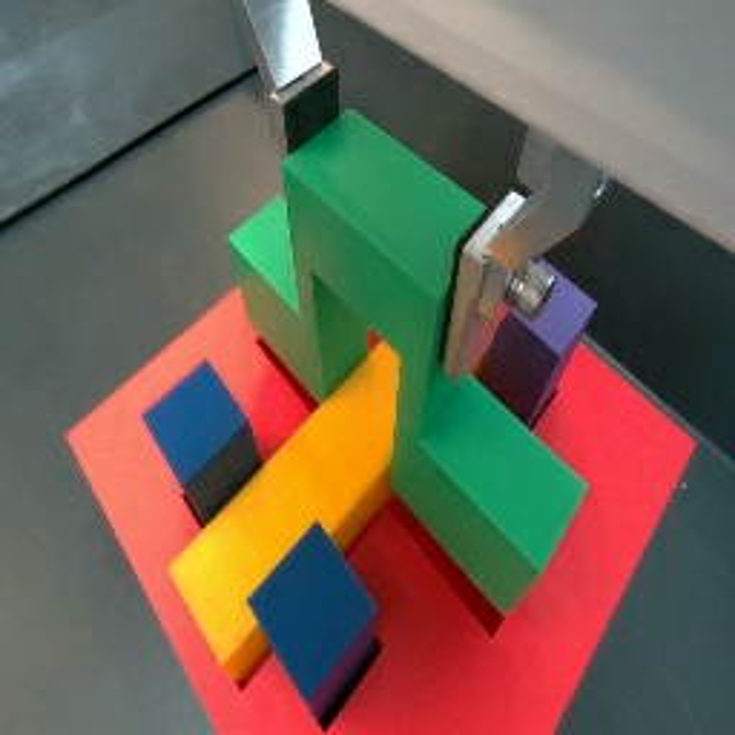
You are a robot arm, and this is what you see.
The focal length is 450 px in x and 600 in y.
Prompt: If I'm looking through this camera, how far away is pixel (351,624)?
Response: Around 13.9 centimeters.

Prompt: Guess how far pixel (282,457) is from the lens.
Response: Around 19.2 centimeters.

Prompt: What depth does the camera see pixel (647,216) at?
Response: Around 25.9 centimeters.

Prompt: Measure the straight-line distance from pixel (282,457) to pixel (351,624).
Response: Around 6.9 centimeters.

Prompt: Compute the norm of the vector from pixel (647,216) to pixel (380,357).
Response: Around 17.6 centimeters.

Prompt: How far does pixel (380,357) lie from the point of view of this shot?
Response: Around 21.5 centimeters.

